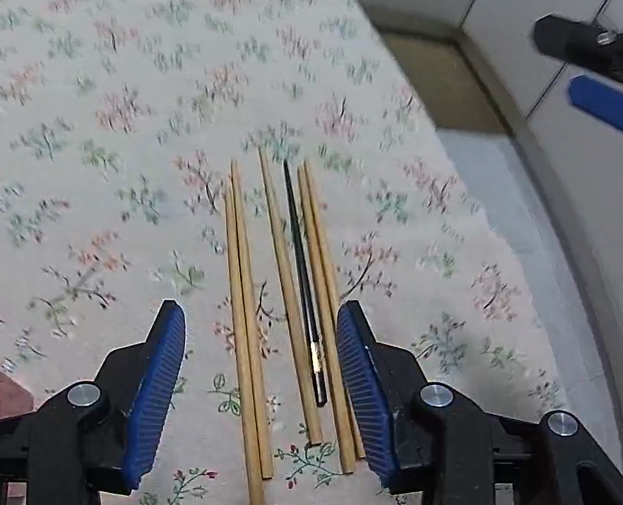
How much distance separates the camera from the surface at <30, 281>?
(A) 25 cm (B) 45 cm (C) 144 cm (D) 81 cm
Answer:
A
How much distance separates the camera from the surface at <293, 257>?
(A) 182 cm (B) 57 cm (C) 102 cm (D) 32 cm
Answer:
D
How much distance separates the camera from the surface at <110, 269>?
(A) 103 cm (B) 43 cm (C) 28 cm (D) 66 cm
Answer:
C
